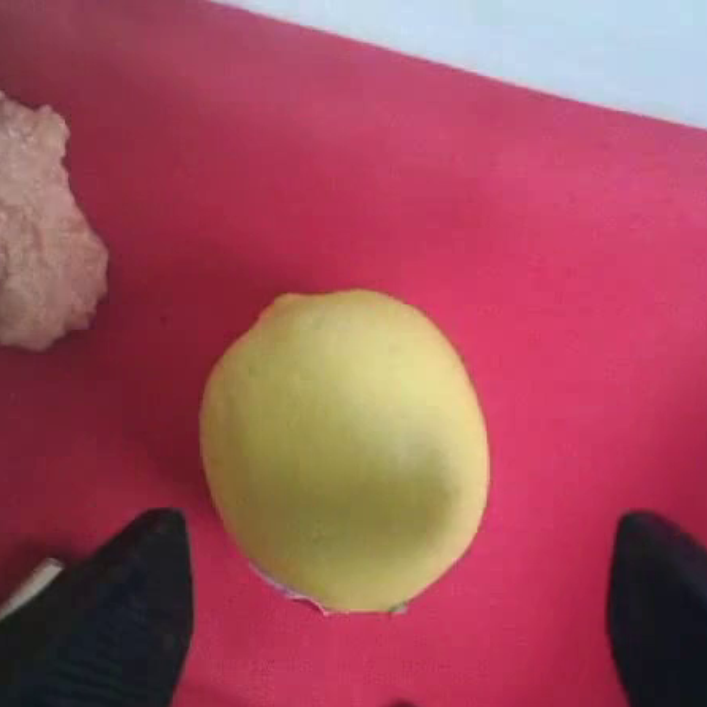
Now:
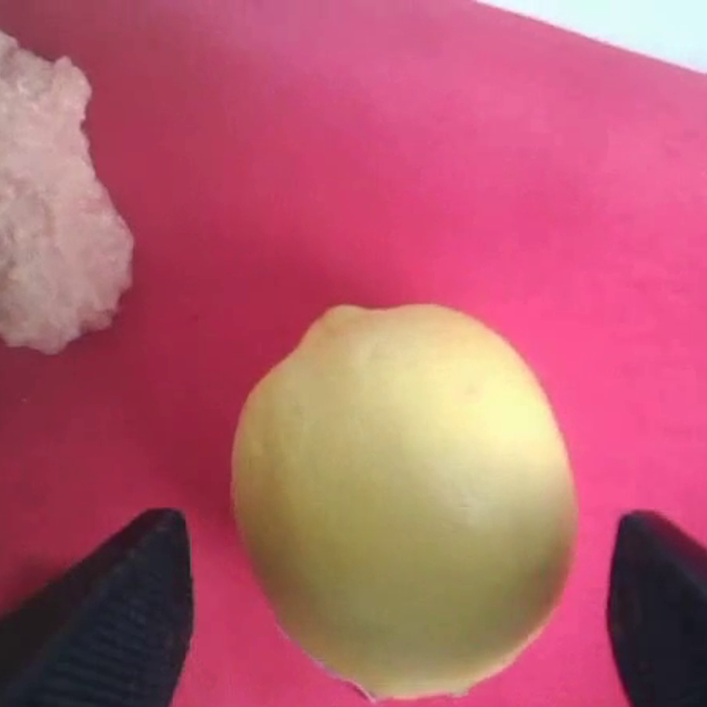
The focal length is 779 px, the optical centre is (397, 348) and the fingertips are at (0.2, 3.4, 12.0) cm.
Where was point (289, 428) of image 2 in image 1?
[246, 387]
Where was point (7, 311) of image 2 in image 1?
[1, 315]
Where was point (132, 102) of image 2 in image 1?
[105, 139]
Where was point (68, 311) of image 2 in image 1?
[55, 313]
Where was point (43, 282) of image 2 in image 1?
[33, 290]
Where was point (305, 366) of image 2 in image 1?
[256, 339]
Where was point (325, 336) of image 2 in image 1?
[273, 316]
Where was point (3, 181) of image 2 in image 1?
out of view
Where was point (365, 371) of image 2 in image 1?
[305, 338]
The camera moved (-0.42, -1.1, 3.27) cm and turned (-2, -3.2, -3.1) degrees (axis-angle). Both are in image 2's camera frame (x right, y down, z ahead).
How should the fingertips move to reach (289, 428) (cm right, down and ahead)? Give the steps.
In image 1: (246, 387)
Lens distortion: small
With the camera's turn undone = (246, 387) rotated by (2, 3.2, 3.1) degrees = (290, 353)
Disparity in y = 353 - 428 = -75 px
Pixels from centre = 353 - 348 = 5 px
Depth = (focal length · move down - pixels from centre · move ahead) / disparity = (779 · (-1.1) - 5 · 3.27) / (-75) = (-856.9 - 16.35) / (-75) = -873.25 / (-75) = 11.6 cm
Right of the camera = (x - centre x) · depth / focal length = (289 - 397) · 11.6 / 779 = -1.6 cm
Down from the camera = (y - centre y) · depth / focal length = (428 - 348) · 11.6 / 779 = 1.2 cm
Offset = (right, down, depth) - fingertips = (-1.6, 1.2, 11.6) - (0.2, 3.4, 12.0) = (-1.8, -2.2, -0.4) cm
Would closing now pinch that exact spot? no
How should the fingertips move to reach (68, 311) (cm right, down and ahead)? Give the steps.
In image 1: (55, 313)
Lens distortion: small
With the camera's turn undone = (55, 313) rotated by (2, 3.2, 3.1) degrees = (108, 270)
Disparity in y = 270 - 311 = -41 px
Pixels from centre = 270 - 348 = -78 px
Depth = (focal length · move down - pixels from centre · move ahead) / disparity = (779 · (-1.1) - (-78) · 3.27) / (-41) = (-856.9 - (-255.06)) / (-41) = -601.84 / (-41) = 14.7 cm
Right of the camera = (x - centre x) · depth / focal length = (68 - 397) · 14.7 / 779 = -6.2 cm
Down from the camera = (y - centre y) · depth / focal length = (311 - 348) · 14.7 / 779 = -0.7 cm
Offset = (right, down, depth) - fingertips = (-6.2, -0.7, 14.7) - (0.2, 3.4, 12.0) = (-6.4, -4.1, 2.7) cm
Would closing now pinch that exact spot? no
